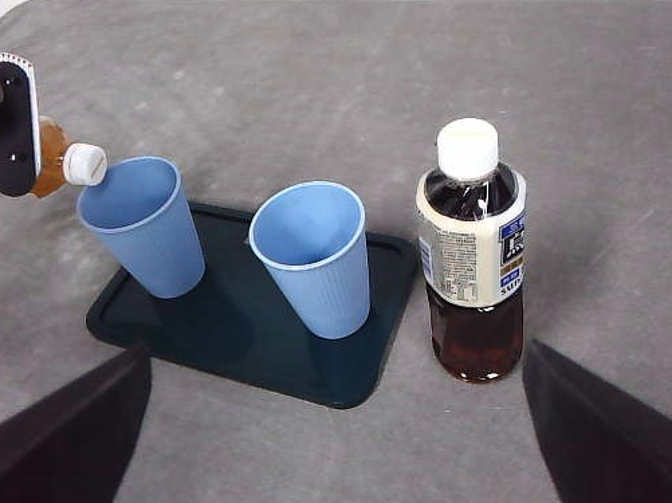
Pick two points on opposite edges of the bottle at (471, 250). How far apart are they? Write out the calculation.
Real size ≈ 5.6 cm
Edge pixels: (420, 249), (522, 251)
Size in the image = √((522 - 420)² + (251 - 249)²) = 102 px
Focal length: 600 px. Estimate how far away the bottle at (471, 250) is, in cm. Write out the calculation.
Depth = focal length × real size / size in the image = 600 × 5.6 / 102 = 32.9 cm
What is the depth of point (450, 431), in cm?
41.4
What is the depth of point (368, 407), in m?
0.435
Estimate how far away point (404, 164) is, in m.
0.592
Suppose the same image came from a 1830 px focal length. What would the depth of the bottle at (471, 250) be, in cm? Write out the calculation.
Depth = focal length × real size / size in the image = 1830 × 5.6 / 102 = 100.5 cm
